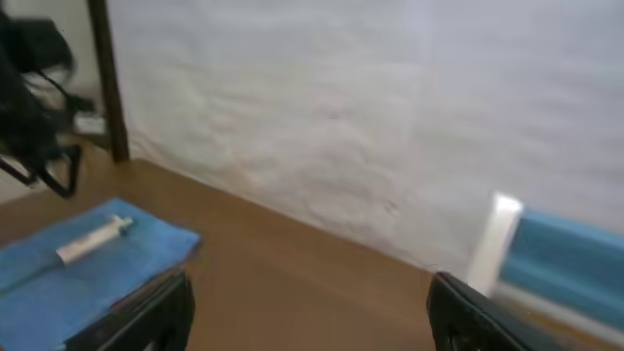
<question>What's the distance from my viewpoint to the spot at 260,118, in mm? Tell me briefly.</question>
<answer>The depth of the spot at 260,118 is 715 mm.</answer>
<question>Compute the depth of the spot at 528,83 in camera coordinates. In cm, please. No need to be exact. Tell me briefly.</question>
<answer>The spot at 528,83 appears at a camera distance of 45 cm.</answer>
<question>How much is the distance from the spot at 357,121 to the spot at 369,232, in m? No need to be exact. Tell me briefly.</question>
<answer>The Euclidean distance from the spot at 357,121 to the spot at 369,232 measures 0.23 m.</answer>
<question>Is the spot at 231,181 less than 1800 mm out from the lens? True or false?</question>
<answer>True.</answer>
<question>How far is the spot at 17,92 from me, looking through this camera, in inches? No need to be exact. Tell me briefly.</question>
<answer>Relative to the camera, the spot at 17,92 sits at a depth of 15 in.</answer>
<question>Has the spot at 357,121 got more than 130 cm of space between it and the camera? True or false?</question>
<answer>False.</answer>
